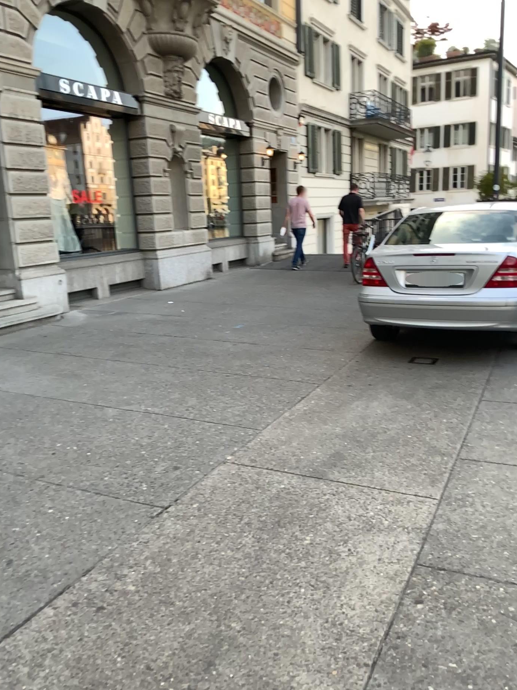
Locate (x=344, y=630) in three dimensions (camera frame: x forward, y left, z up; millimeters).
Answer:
(2090, -300, -1000)

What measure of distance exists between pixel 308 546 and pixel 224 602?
0.49 metres

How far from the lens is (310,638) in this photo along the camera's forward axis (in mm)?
2065

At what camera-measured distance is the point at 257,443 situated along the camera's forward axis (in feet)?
12.3

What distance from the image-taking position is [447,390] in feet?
15.1

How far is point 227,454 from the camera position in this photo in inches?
142

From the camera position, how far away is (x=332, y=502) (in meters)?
2.97

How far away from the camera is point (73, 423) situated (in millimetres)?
4171

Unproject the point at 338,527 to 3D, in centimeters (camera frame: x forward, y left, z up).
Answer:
(274, -37, -84)

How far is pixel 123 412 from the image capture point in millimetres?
4362

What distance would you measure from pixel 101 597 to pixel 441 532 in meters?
1.47

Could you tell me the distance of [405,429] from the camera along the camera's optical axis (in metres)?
3.88

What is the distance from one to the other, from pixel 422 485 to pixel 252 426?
1.32 m

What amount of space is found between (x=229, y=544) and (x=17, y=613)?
0.89 m

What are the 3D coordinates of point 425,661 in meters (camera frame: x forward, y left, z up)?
(1.94, -0.54, -1.03)

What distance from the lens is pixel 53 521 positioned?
2898mm

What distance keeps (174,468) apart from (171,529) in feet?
2.22

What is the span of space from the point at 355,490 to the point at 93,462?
5.12 feet
